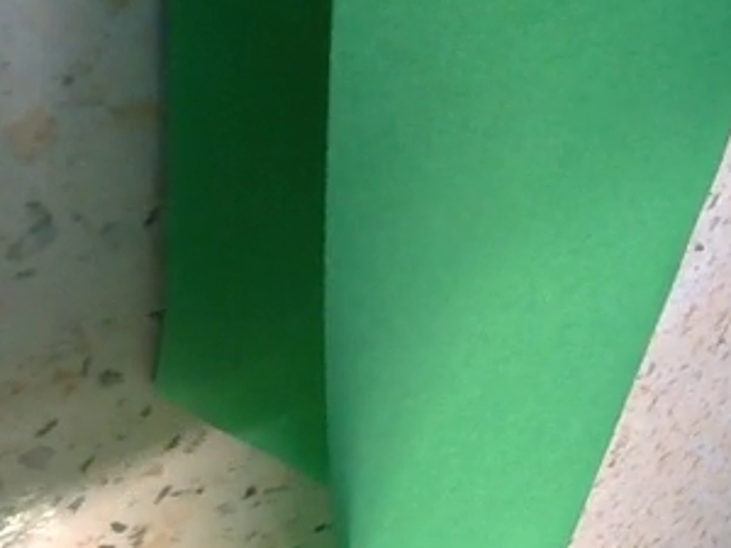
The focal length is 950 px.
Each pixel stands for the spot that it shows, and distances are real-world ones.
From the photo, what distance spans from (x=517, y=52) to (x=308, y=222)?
3.0 cm

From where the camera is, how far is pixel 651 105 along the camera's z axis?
5.05 inches

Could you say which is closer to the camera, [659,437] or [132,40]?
[132,40]

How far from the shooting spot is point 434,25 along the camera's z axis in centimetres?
8.6

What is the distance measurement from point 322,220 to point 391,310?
0.063 ft

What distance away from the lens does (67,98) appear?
0.072 meters

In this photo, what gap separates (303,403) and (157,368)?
0.015m

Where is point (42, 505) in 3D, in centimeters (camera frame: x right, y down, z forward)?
(-3.2, 2.3, 9.3)

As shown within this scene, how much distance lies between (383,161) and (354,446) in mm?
36

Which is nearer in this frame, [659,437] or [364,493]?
[364,493]

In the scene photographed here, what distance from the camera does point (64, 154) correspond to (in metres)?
0.074

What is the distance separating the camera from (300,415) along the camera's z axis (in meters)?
0.099

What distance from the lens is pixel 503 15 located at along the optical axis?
9.3 centimetres

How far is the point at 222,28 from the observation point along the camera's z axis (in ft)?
0.246

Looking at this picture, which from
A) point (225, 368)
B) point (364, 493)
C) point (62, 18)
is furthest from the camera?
point (364, 493)

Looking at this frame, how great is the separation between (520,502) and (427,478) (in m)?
0.041

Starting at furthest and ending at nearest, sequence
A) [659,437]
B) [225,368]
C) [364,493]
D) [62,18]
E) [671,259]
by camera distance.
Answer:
[659,437] > [671,259] > [364,493] > [225,368] > [62,18]

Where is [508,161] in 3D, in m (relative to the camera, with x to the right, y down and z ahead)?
(0.016, -0.012, 0.107)

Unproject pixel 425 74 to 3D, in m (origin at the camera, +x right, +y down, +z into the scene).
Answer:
(0.005, -0.018, 0.088)

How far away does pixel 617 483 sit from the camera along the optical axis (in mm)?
216

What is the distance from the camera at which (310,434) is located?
0.100 metres

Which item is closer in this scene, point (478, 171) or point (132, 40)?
point (132, 40)

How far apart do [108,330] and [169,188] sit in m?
0.015
